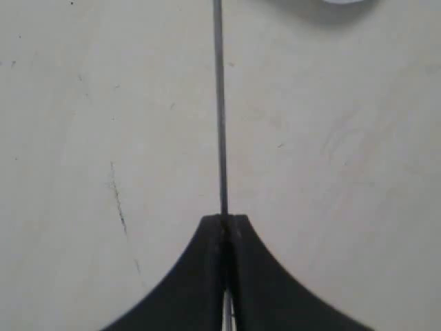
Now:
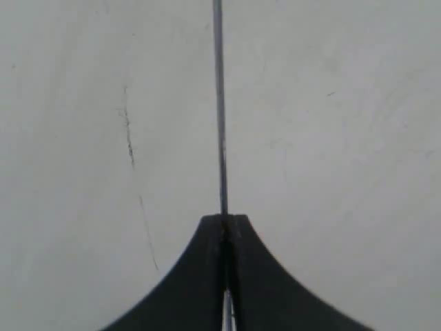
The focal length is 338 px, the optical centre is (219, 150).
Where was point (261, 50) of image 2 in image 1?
[217, 119]
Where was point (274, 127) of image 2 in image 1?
[240, 180]
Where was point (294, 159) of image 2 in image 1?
[263, 205]
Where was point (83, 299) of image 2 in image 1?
out of view
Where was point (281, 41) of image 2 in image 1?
[231, 110]
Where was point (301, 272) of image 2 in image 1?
hidden
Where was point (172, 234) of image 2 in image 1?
hidden
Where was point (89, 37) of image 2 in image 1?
[76, 128]
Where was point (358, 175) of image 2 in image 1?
[319, 212]
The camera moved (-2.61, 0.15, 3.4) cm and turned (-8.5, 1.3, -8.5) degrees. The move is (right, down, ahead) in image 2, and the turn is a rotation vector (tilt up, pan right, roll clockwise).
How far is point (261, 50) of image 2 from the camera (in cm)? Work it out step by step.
Same point in image 1: (217, 119)
Lens distortion: small
With the camera's turn undone = (217, 119) rotated by (8.5, -1.3, 8.5) degrees = (218, 67)
Shift in x = 218 − 261 = -43 px
Pixels from centre = 218 − 219 = -1 px
Depth = (focal length × move right − pixels from centre × move ahead) / shift = (338 × (-2.61) − (-1) × 3.4) / (-43) = (-882.18 − (-3.4)) / (-43) = -878.78 / (-43) = 20.4 cm
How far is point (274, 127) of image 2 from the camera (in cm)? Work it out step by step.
Same point in image 1: (240, 180)
Lens distortion: small
With the camera's turn undone = (240, 180) rotated by (8.5, -1.3, 8.5) degrees = (231, 132)
Shift in x = 231 − 274 = -43 px
Pixels from centre = 231 − 219 = 12 px
Depth = (focal length × move right − pixels from centre × move ahead) / shift = (338 × (-2.61) − 12 × 3.4) / (-43) = (-882.18 − 40.8) / (-43) = -922.98 / (-43) = 21.5 cm
